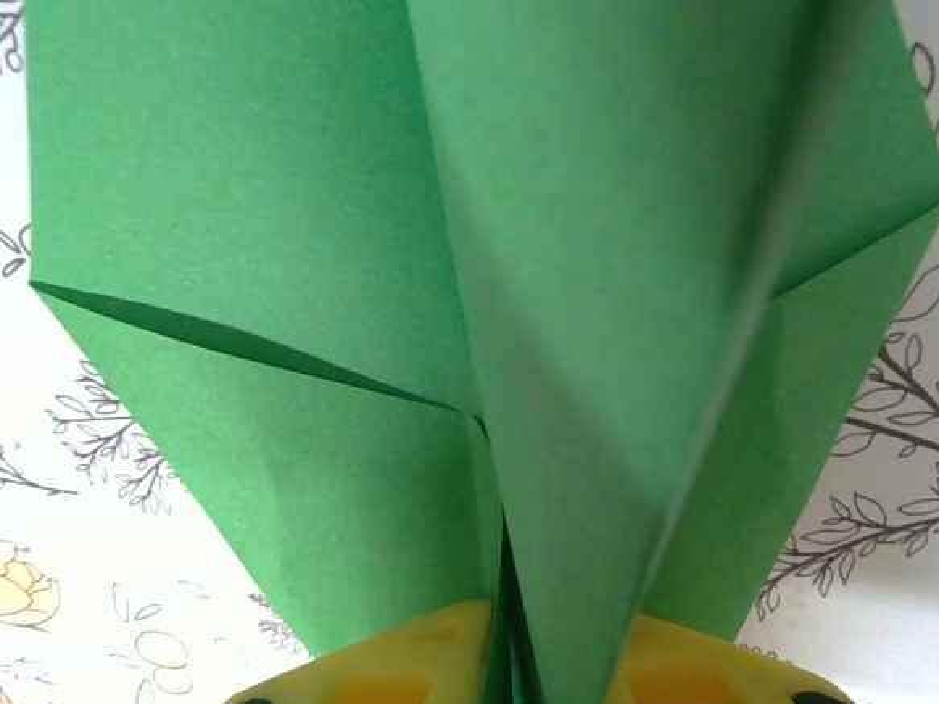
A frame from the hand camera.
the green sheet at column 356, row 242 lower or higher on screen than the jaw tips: Higher
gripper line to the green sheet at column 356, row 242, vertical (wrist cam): Up: 2.2in
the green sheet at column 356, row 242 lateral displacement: Left: 0.8in
